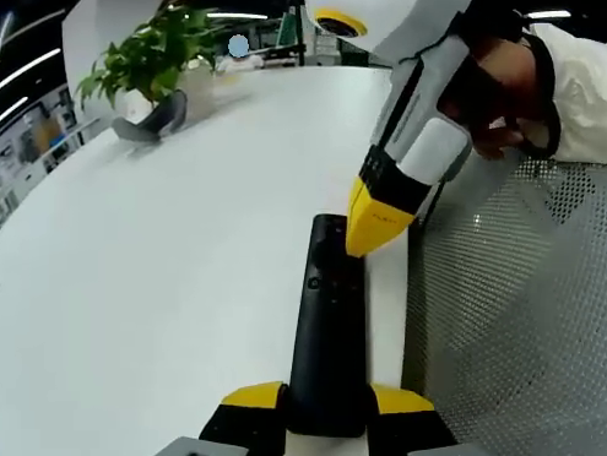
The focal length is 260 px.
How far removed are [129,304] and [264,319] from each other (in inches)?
4.51

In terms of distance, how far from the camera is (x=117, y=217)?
0.852 feet

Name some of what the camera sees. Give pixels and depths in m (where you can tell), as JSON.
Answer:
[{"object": "black remote control", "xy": [329, 332], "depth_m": 0.123}, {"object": "white table", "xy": [157, 283], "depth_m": 0.179}, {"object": "grey mesh", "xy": [562, 308]}, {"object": "potted plant", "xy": [151, 69], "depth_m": 0.410}]

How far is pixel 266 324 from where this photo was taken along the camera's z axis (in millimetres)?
148

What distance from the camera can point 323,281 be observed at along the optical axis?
0.148m

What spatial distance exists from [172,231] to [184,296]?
0.084 metres

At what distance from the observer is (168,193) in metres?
0.281

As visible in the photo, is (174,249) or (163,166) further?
(163,166)

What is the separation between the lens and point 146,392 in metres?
0.113

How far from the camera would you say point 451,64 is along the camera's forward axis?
72 millimetres

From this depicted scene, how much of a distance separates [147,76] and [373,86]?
624 mm

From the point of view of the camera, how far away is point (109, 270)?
0.195m

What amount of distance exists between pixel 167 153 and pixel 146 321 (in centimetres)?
32.5

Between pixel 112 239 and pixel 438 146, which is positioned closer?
pixel 438 146

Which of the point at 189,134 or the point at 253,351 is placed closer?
the point at 253,351

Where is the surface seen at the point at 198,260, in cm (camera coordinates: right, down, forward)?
(-8.4, 2.4, 19.4)

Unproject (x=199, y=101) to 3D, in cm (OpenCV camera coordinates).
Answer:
(-24.1, -29.2, 50.9)

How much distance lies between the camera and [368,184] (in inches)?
4.84
